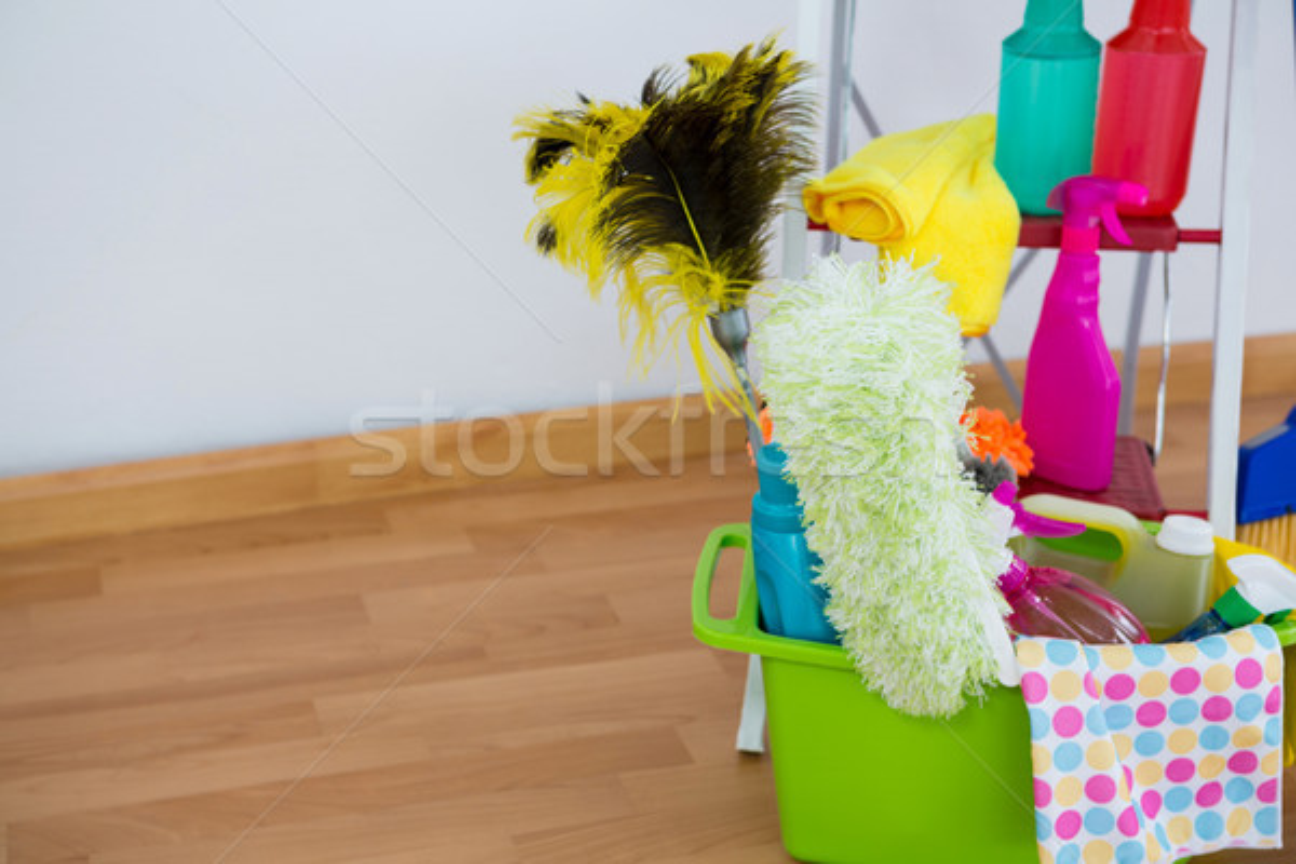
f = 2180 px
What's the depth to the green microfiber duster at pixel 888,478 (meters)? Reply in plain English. Around 1.60 m.
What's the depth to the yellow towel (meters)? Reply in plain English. Around 1.82 m.
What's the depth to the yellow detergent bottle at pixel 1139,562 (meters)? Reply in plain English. Around 1.83 m.
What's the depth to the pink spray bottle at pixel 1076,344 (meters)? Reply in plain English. Around 1.90 m.
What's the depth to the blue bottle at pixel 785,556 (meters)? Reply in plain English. Around 1.71 m.
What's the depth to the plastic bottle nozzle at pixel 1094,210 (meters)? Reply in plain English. Around 1.85 m.
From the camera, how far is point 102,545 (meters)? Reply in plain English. The depth is 2.40 m.
